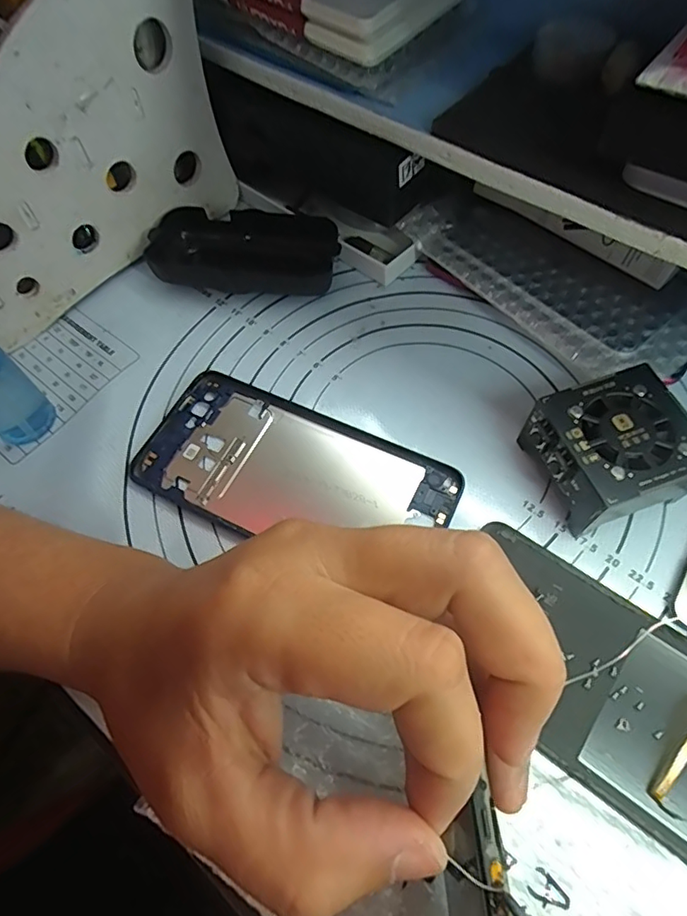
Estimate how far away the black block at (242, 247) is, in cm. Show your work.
Endpoints: (145, 248), (337, 256)
Real span ≈ 11.6 cm
Span in pixels = √((337 - 145)² + (256 - 248)²) = 192 px
Focal length ≈ 520 px
Depth = focal length × real span / span in pixels = 520 × 11.6 / 192 = 31.4 cm
